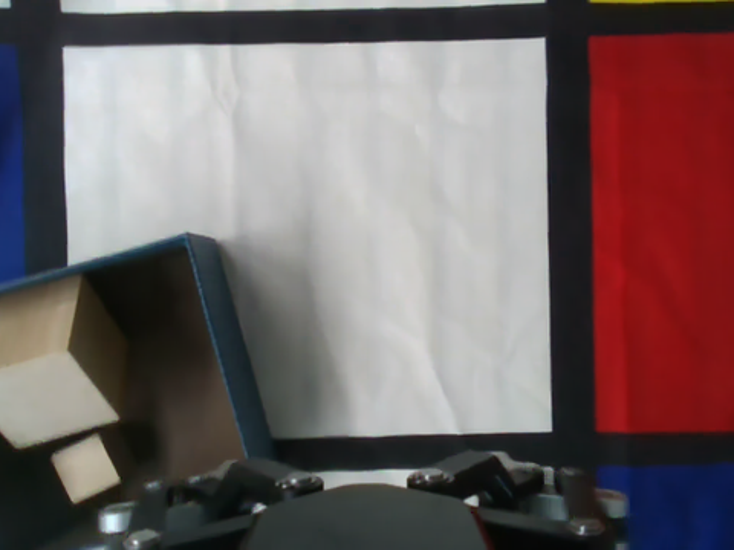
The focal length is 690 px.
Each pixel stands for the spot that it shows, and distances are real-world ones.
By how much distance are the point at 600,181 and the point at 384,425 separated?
0.199m

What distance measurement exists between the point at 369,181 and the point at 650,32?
0.194 m

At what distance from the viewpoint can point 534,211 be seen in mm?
421

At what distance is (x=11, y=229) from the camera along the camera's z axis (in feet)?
1.366

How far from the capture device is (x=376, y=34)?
16.49 inches

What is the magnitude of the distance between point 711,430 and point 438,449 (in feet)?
0.553

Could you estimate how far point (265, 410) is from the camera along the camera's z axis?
0.421 metres

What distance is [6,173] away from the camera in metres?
0.415

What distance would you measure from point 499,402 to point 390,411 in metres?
0.067

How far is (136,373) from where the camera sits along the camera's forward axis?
41.8 cm

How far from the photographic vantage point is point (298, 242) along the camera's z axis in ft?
1.378

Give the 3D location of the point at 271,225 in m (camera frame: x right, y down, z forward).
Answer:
(-0.058, -0.030, 0.420)

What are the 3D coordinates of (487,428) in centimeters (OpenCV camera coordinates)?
(7.3, 9.4, 42.2)

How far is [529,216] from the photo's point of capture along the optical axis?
1.381 ft

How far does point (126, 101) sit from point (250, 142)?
3.05 inches

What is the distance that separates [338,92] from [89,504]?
11.37 inches

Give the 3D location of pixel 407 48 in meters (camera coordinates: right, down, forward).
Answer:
(0.025, -0.138, 0.419)

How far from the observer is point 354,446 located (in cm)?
42.2
